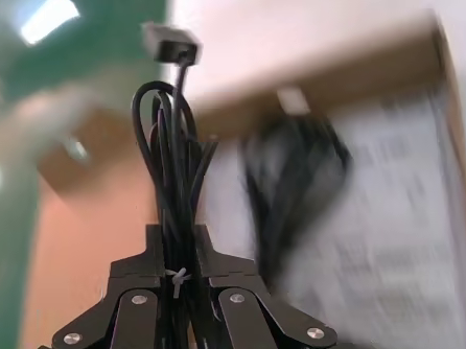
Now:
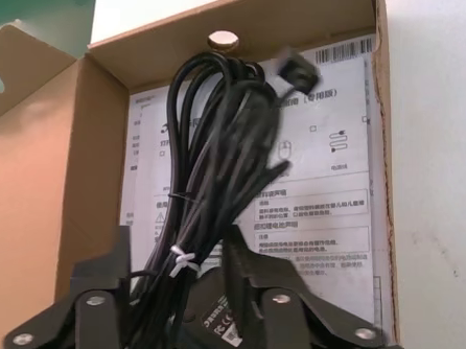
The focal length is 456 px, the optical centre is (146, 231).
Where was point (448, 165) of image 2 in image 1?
out of view
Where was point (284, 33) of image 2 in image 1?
[353, 97]
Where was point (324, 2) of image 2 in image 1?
[392, 69]
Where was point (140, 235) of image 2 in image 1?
hidden
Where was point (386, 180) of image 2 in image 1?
out of view
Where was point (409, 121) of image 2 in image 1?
out of view
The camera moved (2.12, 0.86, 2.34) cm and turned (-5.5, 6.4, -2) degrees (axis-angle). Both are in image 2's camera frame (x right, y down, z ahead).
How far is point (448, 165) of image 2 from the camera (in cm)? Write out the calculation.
Match in image 1: out of view, so can't triangulate
Depth by eye ≈ 22.4 cm
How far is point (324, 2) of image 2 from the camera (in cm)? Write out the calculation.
Match in image 1: (392, 69)
Lens distortion: small
With the camera's turn undone = (392, 69) rotated by (5.5, -6.4, 2) degrees = (344, 36)
Disparity in y = 36 - 2 = 34 px
Pixels from centre = 36 - 231 = -195 px
Depth = (focal length × move down - pixels from centre × move ahead) / disparity = (456 × 0.86 - (-195) × 2.34) / 34 = (392.16 - (-456.3)) / 34 = 848.46 / 34 = 25.0 cm
